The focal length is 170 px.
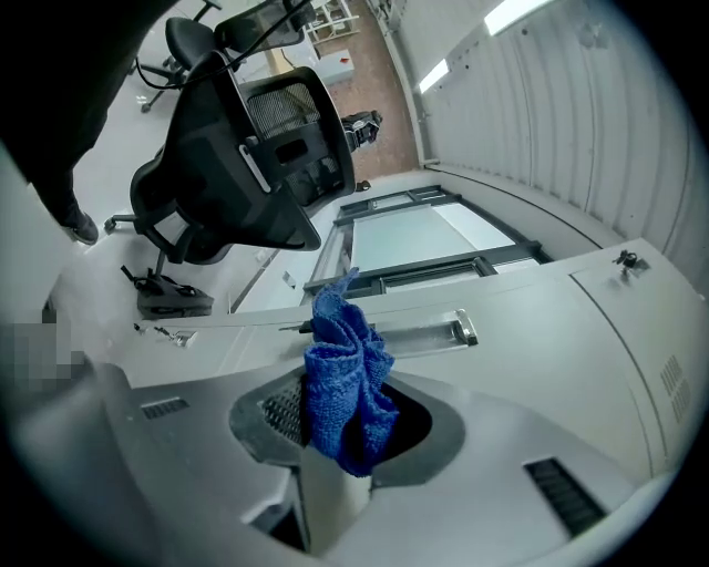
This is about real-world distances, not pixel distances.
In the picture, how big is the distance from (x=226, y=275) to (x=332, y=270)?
46.70 inches

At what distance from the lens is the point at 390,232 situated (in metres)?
2.038

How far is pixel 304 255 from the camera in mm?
1587

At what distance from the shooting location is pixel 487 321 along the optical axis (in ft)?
0.441

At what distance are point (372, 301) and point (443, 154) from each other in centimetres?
397.7

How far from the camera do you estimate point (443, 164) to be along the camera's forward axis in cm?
283.5

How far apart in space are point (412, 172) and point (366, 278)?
10.671ft

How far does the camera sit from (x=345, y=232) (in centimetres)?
268.7

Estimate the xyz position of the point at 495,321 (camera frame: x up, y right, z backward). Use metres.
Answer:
(-0.041, 0.139, -0.131)

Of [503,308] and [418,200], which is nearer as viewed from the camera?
[503,308]

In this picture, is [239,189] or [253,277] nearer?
[239,189]

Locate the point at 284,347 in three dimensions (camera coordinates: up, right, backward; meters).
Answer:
(-0.081, -0.081, -0.184)

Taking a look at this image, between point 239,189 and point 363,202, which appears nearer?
point 239,189

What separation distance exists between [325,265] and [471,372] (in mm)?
1917

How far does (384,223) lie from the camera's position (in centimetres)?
230.6

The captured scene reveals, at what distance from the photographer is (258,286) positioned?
1194 mm

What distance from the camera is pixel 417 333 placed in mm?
152
